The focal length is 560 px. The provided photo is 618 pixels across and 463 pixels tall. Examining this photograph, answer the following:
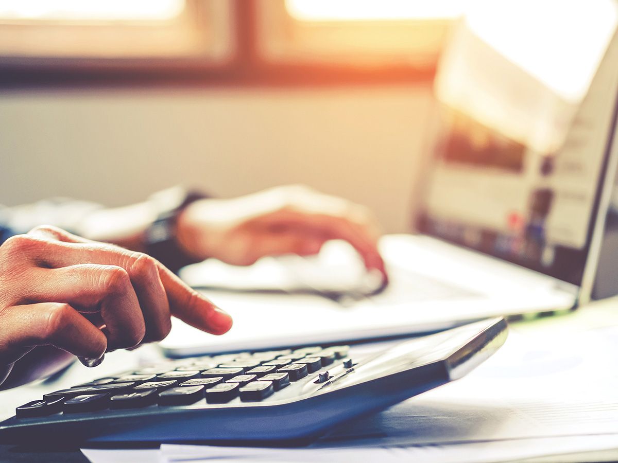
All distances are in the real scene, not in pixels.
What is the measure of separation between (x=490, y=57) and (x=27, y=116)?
3.22 feet

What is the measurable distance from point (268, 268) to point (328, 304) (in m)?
0.25

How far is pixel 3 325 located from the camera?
1.13ft

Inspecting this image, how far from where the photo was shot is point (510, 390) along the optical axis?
35cm

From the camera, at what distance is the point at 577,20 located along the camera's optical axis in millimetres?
612

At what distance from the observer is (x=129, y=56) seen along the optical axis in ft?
4.17

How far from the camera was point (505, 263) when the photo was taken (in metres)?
0.69

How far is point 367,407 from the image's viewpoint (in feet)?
0.93

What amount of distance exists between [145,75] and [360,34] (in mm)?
521

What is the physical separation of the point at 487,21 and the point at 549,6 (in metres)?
0.16

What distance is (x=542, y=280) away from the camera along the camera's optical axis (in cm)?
63

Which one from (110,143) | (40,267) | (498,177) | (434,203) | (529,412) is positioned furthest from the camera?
(110,143)

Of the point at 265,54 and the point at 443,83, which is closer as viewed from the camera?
the point at 443,83

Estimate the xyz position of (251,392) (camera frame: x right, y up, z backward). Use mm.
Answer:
(-31, -85, -297)

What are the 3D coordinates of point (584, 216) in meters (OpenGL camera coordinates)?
(0.26, 0.01, -0.53)

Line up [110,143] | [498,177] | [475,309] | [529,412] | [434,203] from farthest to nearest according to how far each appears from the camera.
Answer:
[110,143], [434,203], [498,177], [475,309], [529,412]

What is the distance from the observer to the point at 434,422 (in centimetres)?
31

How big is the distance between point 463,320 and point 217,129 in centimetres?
93

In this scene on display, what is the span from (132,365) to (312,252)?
393 millimetres

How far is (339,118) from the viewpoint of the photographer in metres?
1.33

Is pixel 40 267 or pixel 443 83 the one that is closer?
pixel 40 267

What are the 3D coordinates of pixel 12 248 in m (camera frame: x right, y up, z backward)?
(-0.21, -0.01, -0.39)

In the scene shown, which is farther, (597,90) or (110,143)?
(110,143)
